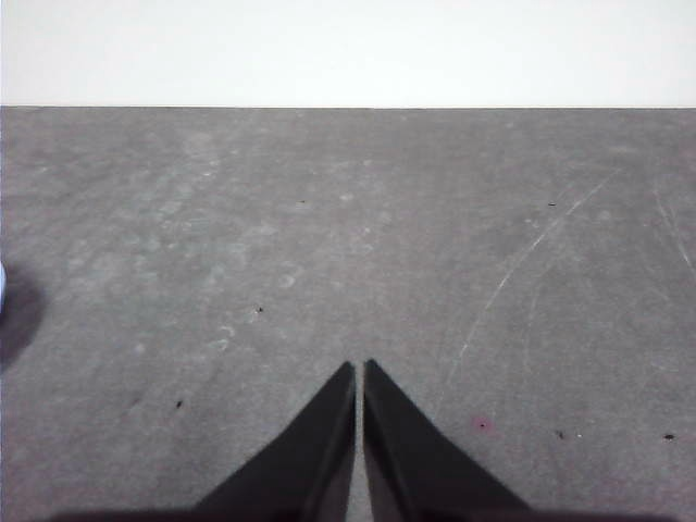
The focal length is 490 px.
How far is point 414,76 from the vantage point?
0.660 metres

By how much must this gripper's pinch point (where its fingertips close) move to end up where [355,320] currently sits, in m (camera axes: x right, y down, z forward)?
(-0.002, 0.010, 0.194)

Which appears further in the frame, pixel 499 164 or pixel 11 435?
pixel 499 164

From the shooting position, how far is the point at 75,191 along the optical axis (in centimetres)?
48.2

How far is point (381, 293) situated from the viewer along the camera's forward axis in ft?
1.119

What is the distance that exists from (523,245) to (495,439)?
0.625ft

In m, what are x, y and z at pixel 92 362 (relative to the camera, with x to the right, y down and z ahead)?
(-0.154, 0.060, 0.289)

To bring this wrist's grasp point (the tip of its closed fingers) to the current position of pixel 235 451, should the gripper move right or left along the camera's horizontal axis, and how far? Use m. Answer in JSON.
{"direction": "left", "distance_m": 0.059}

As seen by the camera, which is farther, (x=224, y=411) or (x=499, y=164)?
(x=499, y=164)

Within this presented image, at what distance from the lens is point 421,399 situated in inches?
10.35

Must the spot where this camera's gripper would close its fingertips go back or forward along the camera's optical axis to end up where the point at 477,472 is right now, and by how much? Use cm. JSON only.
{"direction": "back", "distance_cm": 4.9}

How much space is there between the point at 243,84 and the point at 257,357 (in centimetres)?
50.0

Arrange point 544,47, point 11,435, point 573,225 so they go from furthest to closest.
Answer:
point 544,47 > point 573,225 > point 11,435

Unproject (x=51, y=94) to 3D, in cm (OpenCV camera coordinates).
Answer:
(-43.4, -23.6, 70.1)

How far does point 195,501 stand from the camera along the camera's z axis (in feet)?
0.713

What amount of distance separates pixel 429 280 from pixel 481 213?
11.5 cm

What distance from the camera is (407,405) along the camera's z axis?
0.097 m

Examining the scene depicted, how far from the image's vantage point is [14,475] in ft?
0.747

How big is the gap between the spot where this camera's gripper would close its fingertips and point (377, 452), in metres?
0.028

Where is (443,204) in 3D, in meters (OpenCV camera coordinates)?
(0.080, -0.050, 0.450)

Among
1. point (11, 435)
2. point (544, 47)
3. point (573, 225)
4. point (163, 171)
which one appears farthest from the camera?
point (544, 47)

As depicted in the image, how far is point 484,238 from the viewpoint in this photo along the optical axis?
39.9cm

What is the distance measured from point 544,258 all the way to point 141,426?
293 millimetres

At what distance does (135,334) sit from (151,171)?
266mm

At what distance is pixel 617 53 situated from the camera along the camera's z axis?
629mm

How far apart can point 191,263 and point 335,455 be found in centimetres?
31.3

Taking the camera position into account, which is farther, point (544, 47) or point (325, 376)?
point (544, 47)
